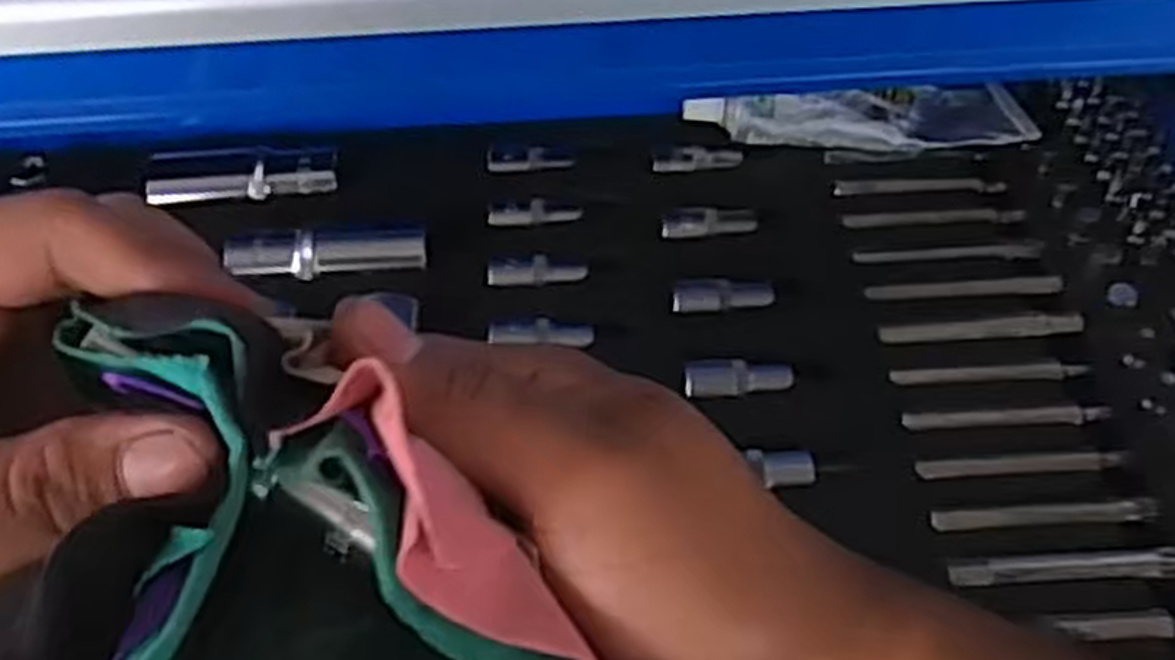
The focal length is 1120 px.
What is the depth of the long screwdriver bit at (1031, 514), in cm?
34.8
